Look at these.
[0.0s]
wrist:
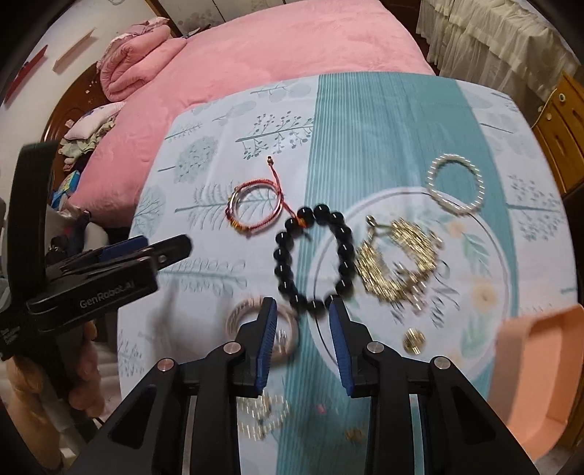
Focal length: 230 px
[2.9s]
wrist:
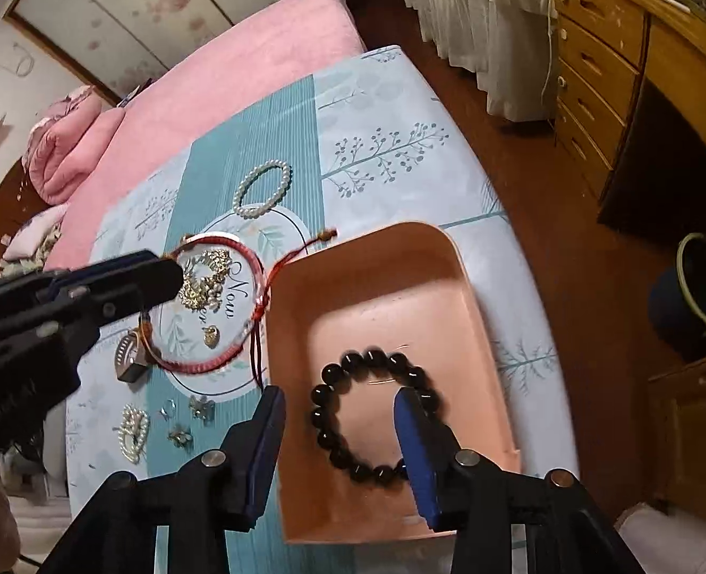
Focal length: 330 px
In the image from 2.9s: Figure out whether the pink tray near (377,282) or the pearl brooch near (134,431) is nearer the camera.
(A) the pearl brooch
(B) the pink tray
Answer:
B
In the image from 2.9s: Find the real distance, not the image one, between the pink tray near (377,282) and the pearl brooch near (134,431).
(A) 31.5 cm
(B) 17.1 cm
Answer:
A
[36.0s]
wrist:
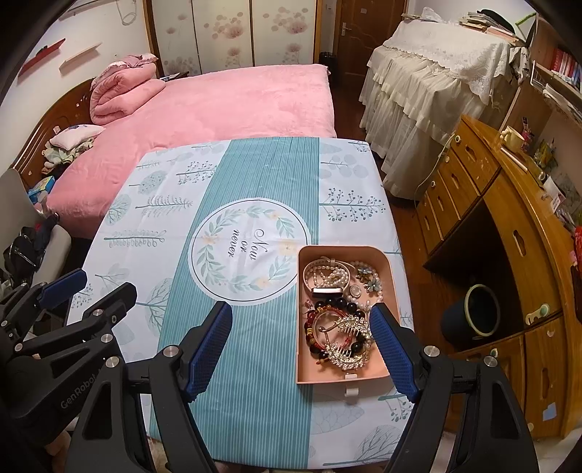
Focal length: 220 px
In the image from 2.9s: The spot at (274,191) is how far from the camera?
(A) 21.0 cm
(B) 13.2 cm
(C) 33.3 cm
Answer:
C
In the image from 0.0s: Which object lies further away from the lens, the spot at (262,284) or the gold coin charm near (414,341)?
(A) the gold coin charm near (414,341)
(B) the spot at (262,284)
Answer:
B
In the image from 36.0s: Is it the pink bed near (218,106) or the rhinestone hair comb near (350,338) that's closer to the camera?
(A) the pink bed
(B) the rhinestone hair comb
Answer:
B
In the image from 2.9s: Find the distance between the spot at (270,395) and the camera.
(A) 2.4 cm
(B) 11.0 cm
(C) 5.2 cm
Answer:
B
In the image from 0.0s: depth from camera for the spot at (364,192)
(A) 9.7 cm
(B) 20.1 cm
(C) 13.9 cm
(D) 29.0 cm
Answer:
B
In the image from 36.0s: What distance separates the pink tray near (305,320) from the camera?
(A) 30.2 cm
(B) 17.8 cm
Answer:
A
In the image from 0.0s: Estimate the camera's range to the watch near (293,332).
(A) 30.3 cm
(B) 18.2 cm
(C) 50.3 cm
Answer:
B
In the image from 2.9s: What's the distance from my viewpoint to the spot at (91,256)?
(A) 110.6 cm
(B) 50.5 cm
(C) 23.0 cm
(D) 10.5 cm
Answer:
B
